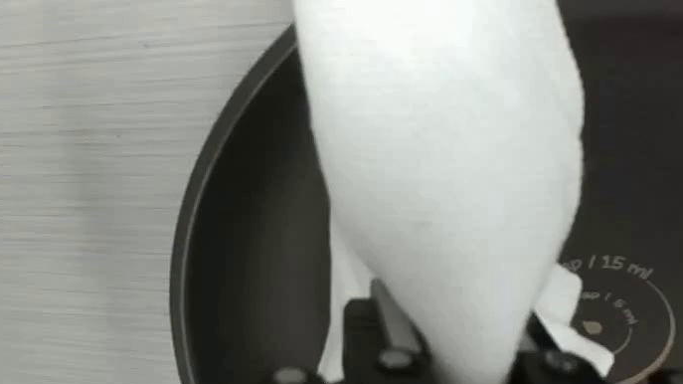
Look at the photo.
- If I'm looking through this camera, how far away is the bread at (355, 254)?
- Not found.
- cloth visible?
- Yes.
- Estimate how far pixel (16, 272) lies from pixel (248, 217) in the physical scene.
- 163 millimetres.
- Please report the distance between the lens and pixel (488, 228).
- 132 millimetres.
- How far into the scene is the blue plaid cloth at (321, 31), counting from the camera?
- Blue plaid cloth not visible.
